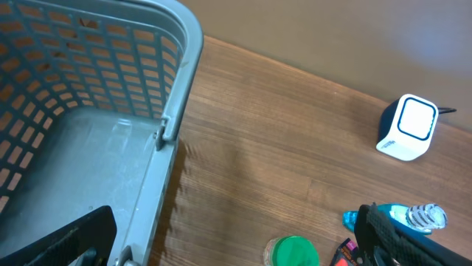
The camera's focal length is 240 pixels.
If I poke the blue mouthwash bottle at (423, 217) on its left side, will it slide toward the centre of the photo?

no

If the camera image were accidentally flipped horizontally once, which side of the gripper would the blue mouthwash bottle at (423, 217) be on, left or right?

left

